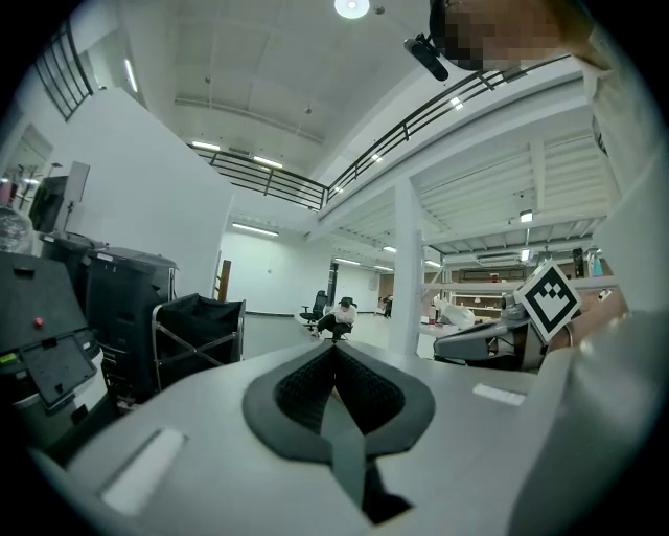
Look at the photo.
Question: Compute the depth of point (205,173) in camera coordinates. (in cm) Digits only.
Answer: 133

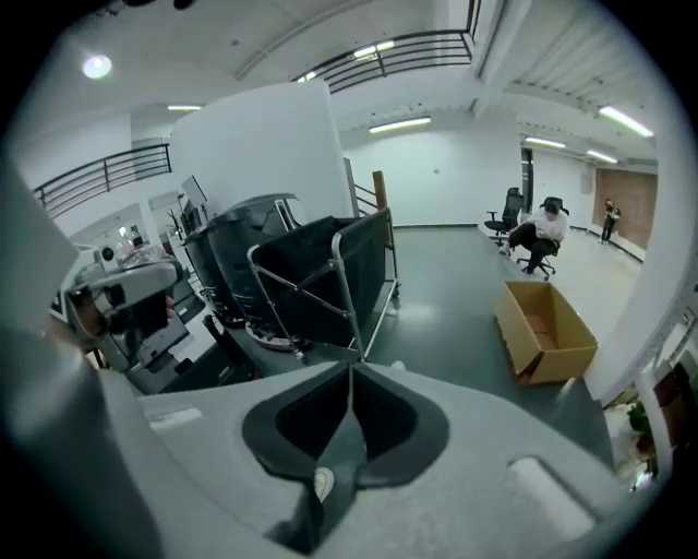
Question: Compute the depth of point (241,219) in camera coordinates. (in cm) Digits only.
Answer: 77

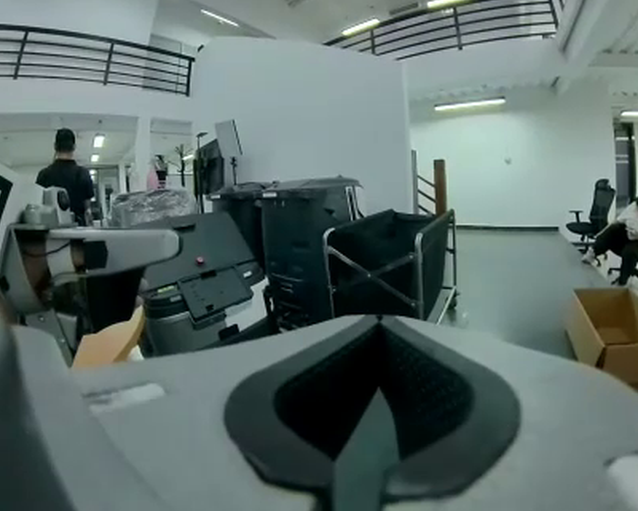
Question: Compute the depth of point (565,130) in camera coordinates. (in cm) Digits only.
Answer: 216

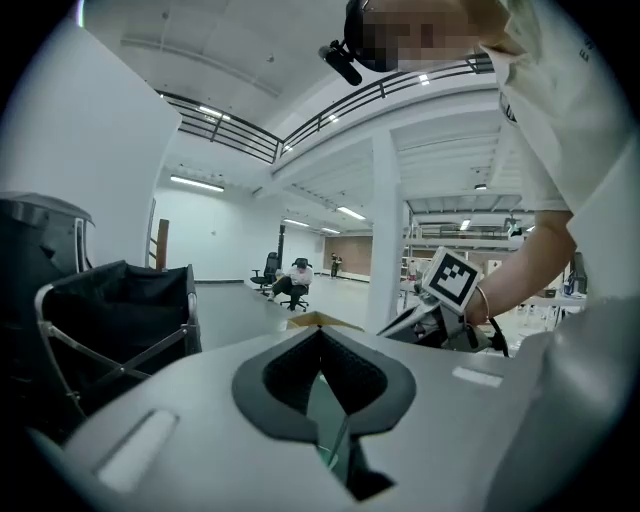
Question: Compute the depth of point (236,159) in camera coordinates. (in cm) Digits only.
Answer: 245

